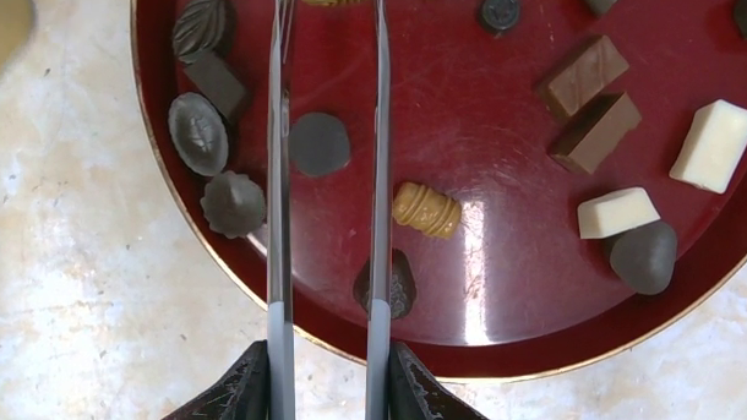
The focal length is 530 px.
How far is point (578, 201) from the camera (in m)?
0.256
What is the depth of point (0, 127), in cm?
25.9
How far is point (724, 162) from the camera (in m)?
0.234
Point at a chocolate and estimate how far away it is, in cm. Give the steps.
Position in the image: (320, 142)
Edge pixels: (320, 112), (320, 176)
Size in pixels = 176 − 112 = 64 px
Actual size ≈ 2.9 cm
Depth = focal length × actual size / size in pixels = 530 × 2.9 / 64 = 24.0 cm
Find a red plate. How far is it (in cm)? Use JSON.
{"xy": [514, 315], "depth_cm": 26.7}
